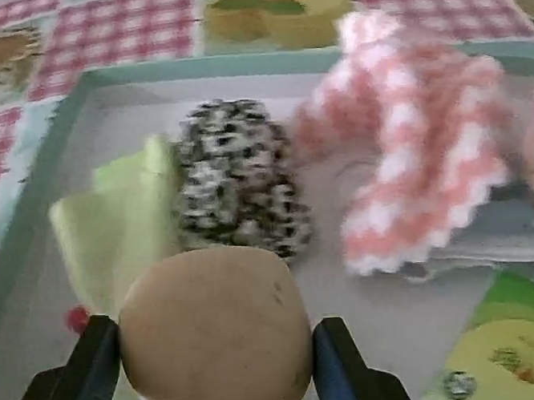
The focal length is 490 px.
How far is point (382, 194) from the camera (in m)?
0.171
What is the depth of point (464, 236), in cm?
18.4
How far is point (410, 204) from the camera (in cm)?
16.8
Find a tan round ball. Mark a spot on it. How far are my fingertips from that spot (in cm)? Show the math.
Where the fingertips would meet: pixel (214, 334), depth ≈ 12.9 cm
Tan round ball: pixel (216, 336), depth ≈ 10.8 cm
Forward = object depth - fingertip depth = 10.8 - 12.9 = -2.1 cm
Right of the fingertips ≈ 0.0 cm
Down from the fingertips ≈ -0.6 cm
Distance = sqrt(forward^2 + right^2 + down^2) = sqrt((-2.1)^2 + 0.0^2 + (-0.6)^2) = 2.2 cm
